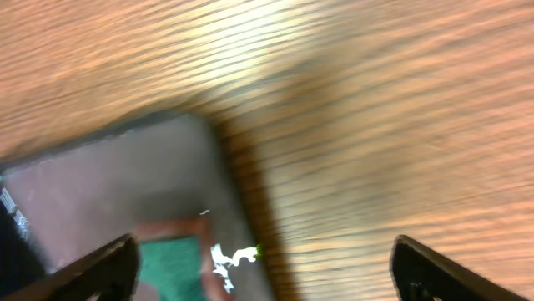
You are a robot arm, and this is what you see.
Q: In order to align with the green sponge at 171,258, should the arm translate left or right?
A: Left, as far as I can tell.
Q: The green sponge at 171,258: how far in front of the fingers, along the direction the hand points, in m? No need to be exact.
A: 0.08 m in the pointing direction.
